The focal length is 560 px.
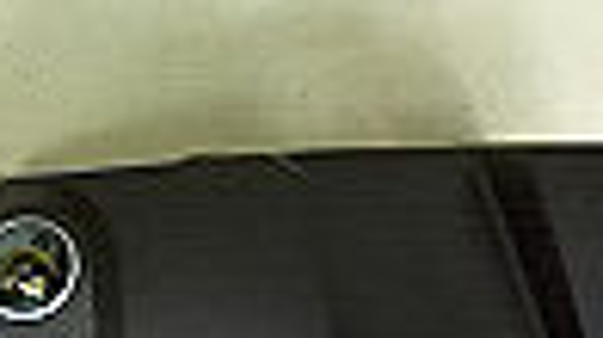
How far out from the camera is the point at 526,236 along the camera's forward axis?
0.455 meters

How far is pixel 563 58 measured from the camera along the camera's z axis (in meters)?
0.899

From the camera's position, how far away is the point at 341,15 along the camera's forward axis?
2.472 ft

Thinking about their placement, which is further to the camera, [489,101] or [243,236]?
[489,101]

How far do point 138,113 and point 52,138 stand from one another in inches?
3.84

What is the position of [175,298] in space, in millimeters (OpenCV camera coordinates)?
(-73, 75, 320)

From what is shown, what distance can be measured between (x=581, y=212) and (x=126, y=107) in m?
0.448

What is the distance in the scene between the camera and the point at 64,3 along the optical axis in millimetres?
600

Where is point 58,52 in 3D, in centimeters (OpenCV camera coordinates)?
(-27.0, -13.0, 58.8)

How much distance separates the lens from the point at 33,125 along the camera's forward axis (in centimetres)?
56.5

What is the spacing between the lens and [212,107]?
0.654 metres

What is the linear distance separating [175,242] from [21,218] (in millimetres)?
87

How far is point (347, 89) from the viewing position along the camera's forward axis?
2.424 feet

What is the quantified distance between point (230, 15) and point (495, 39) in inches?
16.00

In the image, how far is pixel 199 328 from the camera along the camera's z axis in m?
0.322

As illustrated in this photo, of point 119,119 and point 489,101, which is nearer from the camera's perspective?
point 119,119

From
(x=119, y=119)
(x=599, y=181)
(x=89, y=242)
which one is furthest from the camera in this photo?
(x=119, y=119)
